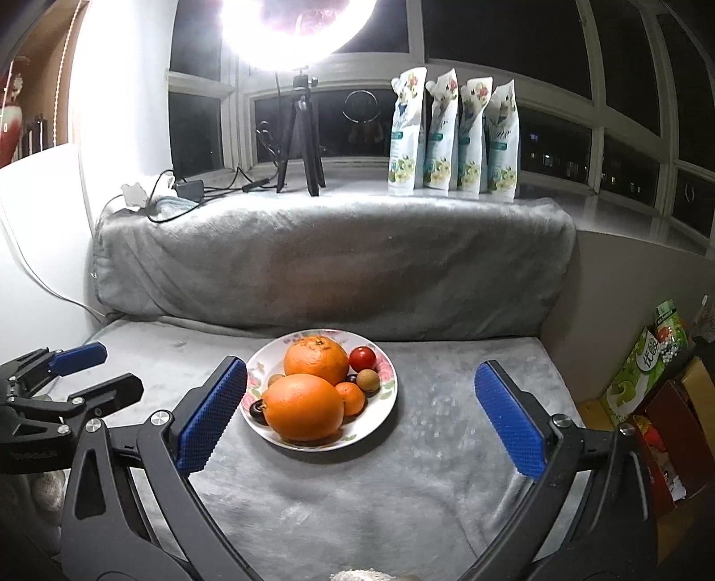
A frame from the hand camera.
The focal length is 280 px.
Please determine how far apart the brown round fruit near (370, 382) and the large smooth orange near (304, 414) are. [metres] Answer in JSON. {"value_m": 0.092}
How far does the rougher orange near (316, 361) lie from the point of view of this shot, in metres? Answer in JSON. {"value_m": 0.278}
Which one is closer up, the raised cushion near (331, 264) or the grey blanket near (358, 492)? Answer in JSON. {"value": "grey blanket"}
Which one is closer to the lens, the spot at pixel (338, 70) or the small tangerine near (351, 398), in this image? Answer in JSON. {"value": "small tangerine near (351, 398)"}
Work out how far the flowered plate near (384, 402) is from the camera's viewpoint. [metres] Answer in JSON. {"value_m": 0.266}
